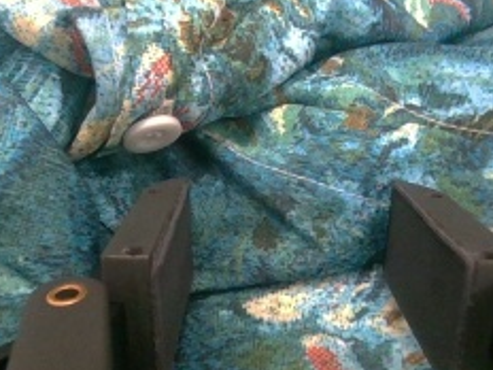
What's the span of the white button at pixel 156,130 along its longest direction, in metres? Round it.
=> 0.01 metres
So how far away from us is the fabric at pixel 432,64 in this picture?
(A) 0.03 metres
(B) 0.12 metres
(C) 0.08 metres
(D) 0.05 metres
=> B
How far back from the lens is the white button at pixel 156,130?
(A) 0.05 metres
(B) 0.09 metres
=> B
